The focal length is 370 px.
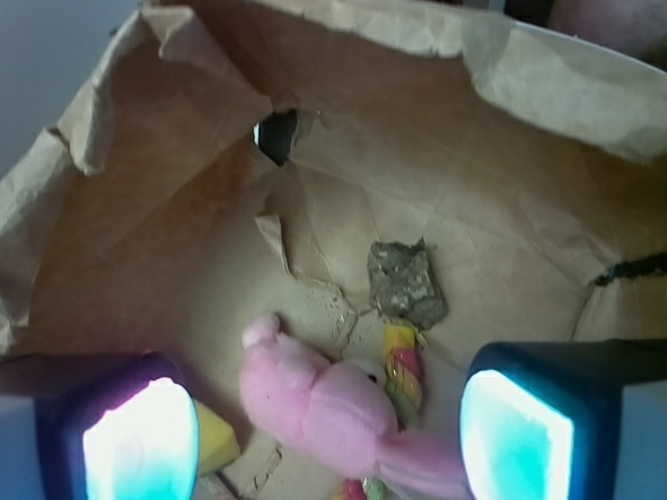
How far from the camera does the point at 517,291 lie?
0.540 ft

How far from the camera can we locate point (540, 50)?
0.07 m

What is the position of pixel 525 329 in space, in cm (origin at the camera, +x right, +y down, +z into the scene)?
(8.1, 3.3, 15.9)

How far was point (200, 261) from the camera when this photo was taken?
7.62 inches

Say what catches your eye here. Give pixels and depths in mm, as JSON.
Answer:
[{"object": "pink plush toy", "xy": [332, 411], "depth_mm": 126}]

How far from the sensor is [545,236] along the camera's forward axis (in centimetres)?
16.3

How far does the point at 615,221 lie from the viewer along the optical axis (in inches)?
5.28

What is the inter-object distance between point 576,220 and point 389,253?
0.250 feet

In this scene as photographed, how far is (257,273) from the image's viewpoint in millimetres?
195

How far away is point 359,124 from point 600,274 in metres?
0.12

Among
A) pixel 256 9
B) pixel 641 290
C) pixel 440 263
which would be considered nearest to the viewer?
pixel 256 9

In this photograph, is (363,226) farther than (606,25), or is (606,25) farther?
(606,25)

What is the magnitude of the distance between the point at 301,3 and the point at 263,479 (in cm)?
18.3

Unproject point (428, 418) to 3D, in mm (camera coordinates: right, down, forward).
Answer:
(40, 71, 158)

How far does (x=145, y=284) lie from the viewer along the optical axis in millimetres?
177

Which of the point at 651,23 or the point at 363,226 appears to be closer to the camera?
the point at 363,226

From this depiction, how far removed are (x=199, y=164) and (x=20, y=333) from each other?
78mm

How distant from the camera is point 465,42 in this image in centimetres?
6.7
